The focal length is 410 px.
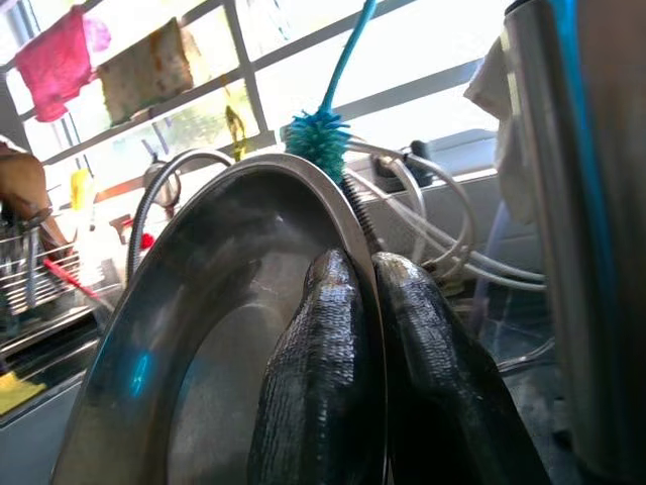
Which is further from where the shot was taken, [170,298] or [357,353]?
[170,298]

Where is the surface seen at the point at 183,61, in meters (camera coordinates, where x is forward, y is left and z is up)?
(0.645, 0.223, 0.278)

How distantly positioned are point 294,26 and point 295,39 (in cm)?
1.9

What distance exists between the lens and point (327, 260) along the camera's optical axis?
87 millimetres

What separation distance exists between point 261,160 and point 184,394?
0.439ft

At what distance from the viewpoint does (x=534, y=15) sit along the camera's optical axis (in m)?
0.17

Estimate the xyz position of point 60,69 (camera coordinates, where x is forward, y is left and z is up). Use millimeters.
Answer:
(779, 511, 320)

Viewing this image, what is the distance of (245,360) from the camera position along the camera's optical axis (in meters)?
0.18

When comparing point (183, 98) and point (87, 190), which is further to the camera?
point (87, 190)

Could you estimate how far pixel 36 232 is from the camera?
2.363 feet

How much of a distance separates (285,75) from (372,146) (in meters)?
0.26

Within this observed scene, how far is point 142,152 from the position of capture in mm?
741

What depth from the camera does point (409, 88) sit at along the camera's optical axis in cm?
50.5

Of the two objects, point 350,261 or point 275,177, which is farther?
point 275,177

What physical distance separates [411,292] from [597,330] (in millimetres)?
161

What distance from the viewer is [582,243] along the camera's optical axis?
17.9 cm

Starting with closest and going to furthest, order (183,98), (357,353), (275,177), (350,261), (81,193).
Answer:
(357,353), (350,261), (275,177), (183,98), (81,193)

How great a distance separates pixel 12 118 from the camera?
2.923ft

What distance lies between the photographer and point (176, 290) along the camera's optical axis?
0.22m

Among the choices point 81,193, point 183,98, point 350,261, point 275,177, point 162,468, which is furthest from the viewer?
point 81,193

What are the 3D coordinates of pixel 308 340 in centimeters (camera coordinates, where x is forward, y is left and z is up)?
(6.3, 0.2, -1.7)

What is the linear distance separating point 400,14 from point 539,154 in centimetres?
38.3

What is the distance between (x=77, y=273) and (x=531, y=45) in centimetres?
86.5
